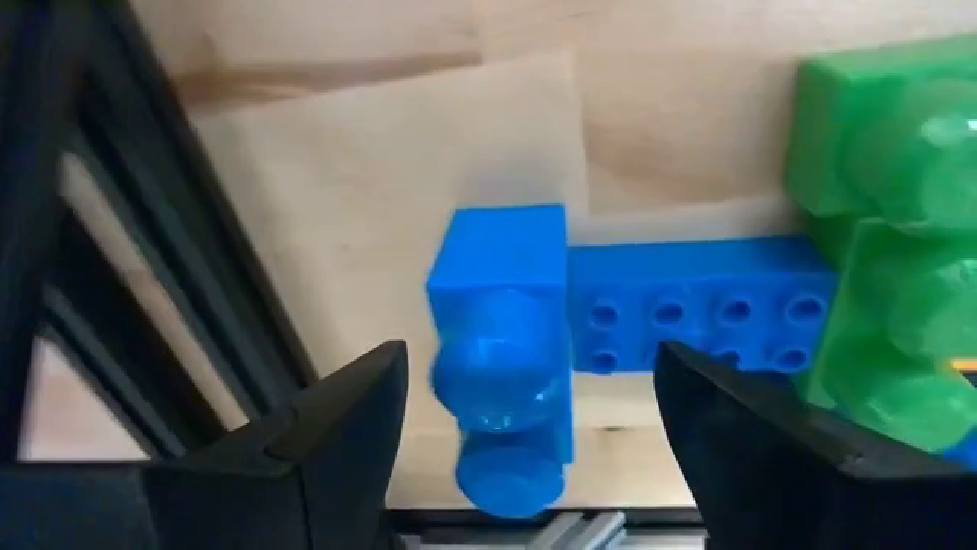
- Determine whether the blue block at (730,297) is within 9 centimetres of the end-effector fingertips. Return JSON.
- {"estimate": true}
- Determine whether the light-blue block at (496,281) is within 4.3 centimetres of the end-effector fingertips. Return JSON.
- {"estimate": true}
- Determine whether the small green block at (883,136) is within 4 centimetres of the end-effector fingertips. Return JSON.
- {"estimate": false}
